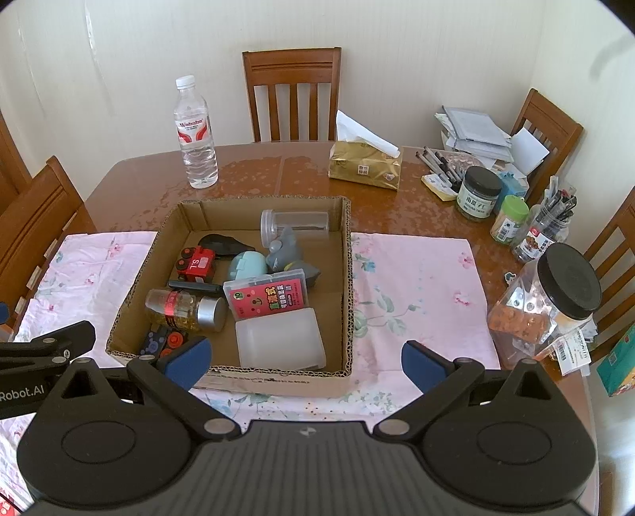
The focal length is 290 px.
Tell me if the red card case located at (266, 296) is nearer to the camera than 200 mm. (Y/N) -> N
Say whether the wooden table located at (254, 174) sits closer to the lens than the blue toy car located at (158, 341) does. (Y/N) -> N
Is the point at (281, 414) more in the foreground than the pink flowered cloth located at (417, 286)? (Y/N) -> Y
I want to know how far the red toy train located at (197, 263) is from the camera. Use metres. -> 0.358 m
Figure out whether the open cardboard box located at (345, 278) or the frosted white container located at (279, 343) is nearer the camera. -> the frosted white container
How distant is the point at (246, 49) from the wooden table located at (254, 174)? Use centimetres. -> 80.7 cm
